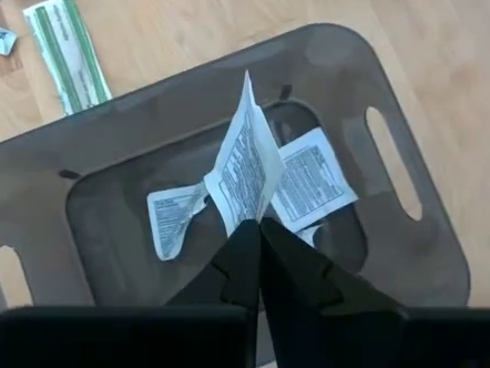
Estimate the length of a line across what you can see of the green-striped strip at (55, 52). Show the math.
Physical span ≈ 8.0 cm
Edge pixels: (39, 8), (77, 111)
Apparent span = √((77 - 39)² + (111 - 8)²) = 110 px
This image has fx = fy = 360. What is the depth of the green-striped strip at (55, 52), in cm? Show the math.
Depth = focal length · physical span / apparent span = 360 · 8.0 / 110 = 26.2 cm
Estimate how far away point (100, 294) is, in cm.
23.2
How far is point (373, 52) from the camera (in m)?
0.238
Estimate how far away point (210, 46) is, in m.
0.244
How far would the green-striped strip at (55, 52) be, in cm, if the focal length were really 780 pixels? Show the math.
Depth = focal length · physical span / apparent span = 780 · 8.0 / 110 = 56.7 cm
